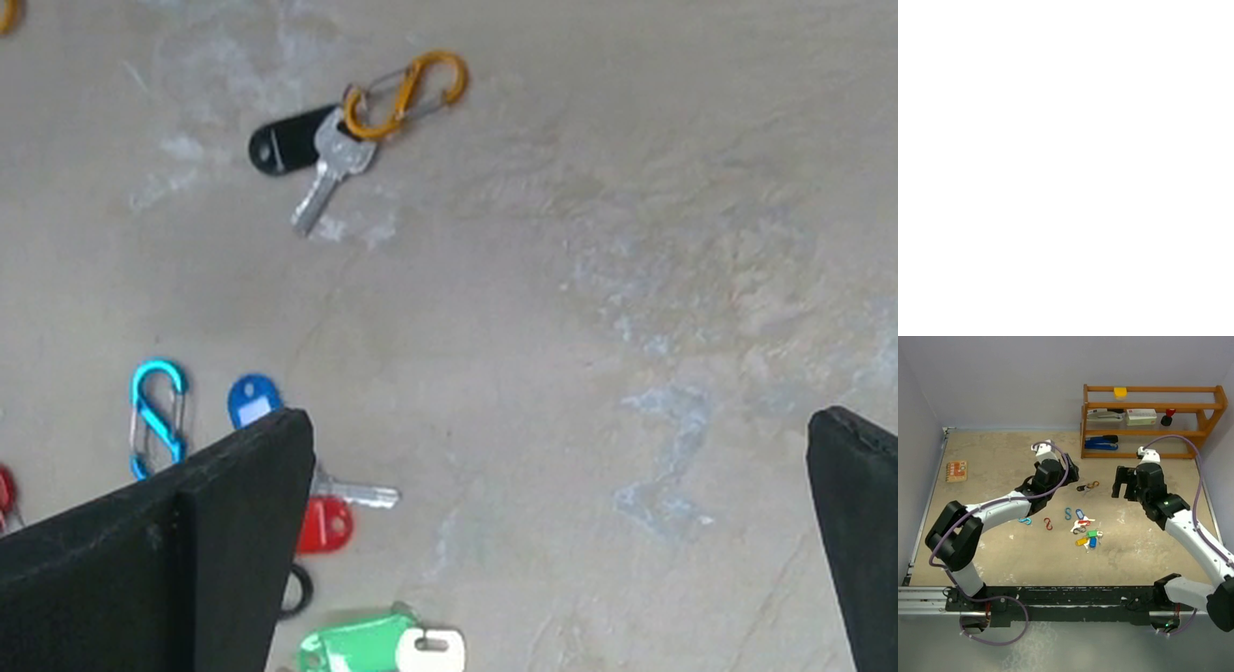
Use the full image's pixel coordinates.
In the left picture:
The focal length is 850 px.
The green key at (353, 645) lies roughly 0.214 metres from the fingertips.
